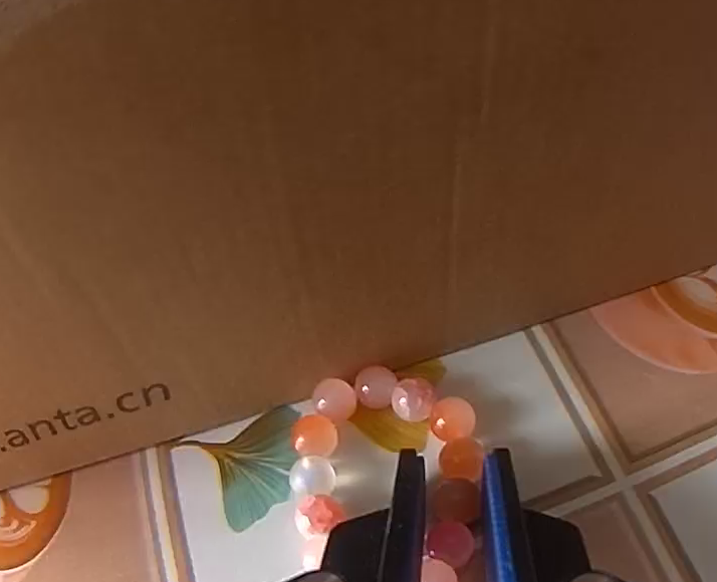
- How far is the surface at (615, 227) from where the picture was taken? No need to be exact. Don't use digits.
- One hundred twenty-eight millimetres.
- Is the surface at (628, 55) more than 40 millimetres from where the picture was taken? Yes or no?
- Yes.
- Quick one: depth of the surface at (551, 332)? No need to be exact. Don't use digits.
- One hundred forty-eight millimetres.
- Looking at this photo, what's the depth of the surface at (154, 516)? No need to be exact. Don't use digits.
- One hundred twenty-seven millimetres.
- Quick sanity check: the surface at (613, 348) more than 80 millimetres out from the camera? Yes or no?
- Yes.
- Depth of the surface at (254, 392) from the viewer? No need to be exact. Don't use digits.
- One hundred thirty-four millimetres.
